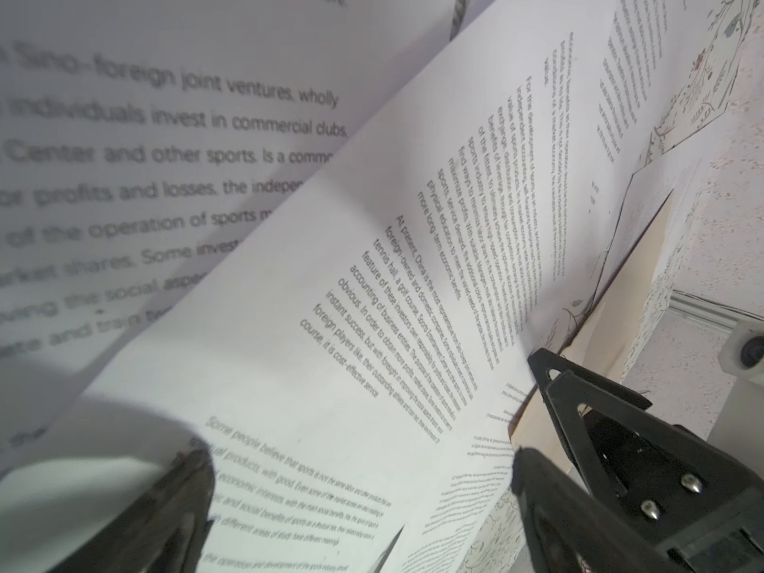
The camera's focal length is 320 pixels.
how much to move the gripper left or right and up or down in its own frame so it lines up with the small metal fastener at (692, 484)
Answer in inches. 5.8in to the right, then 2.1in down.
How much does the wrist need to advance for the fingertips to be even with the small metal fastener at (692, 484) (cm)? 2.8cm.
